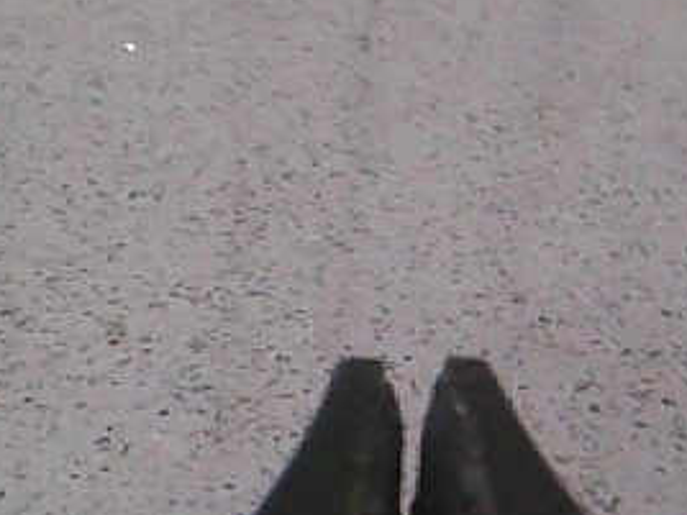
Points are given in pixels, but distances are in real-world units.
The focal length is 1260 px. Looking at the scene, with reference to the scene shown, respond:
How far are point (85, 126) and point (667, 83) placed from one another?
19.4 centimetres

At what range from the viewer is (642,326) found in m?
0.31

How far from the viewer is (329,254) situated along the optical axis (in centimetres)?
33.6

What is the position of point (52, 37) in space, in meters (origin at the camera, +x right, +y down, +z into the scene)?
(-0.102, -0.077, 0.443)

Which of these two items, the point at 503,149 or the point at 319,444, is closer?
the point at 319,444

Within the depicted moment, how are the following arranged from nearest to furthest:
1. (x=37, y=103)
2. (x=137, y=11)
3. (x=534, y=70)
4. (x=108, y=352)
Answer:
(x=108, y=352) → (x=37, y=103) → (x=534, y=70) → (x=137, y=11)

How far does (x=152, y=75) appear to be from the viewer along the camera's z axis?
421mm

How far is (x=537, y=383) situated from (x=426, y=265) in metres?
0.05

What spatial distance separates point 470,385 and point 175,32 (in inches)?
14.24

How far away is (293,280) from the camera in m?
0.33

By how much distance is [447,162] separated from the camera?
0.38 meters

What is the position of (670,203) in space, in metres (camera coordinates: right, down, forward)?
(0.094, -0.015, 0.360)

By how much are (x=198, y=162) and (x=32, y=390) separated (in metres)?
0.10

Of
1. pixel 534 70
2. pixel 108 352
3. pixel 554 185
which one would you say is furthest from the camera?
pixel 534 70

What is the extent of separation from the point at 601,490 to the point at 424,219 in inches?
4.22

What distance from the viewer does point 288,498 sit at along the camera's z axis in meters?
0.09

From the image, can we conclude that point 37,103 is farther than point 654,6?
No

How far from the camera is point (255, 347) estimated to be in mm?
305

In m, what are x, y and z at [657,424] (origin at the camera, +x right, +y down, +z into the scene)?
(0.070, 0.037, 0.284)

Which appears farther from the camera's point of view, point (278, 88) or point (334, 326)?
point (278, 88)

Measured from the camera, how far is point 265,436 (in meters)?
0.28

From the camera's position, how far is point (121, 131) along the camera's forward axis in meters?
0.39

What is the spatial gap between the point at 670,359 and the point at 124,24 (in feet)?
0.80
